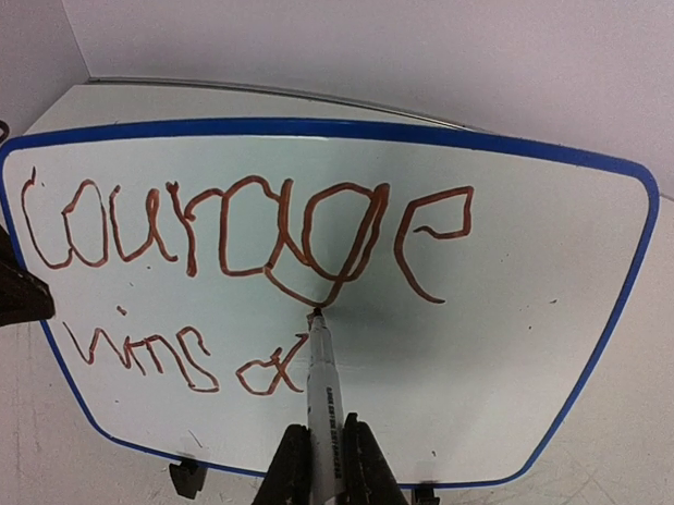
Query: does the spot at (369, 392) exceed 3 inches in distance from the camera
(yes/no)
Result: Yes
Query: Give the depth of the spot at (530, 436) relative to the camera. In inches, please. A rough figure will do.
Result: 7 inches or so.
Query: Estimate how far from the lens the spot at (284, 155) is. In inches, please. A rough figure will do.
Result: It's roughly 5 inches from the lens.
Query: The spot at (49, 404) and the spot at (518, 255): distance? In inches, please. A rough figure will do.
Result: Straight line: 14 inches.
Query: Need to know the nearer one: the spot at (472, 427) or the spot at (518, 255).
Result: The spot at (518, 255) is the nearer one.
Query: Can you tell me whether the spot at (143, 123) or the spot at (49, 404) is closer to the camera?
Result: That's the spot at (143, 123).
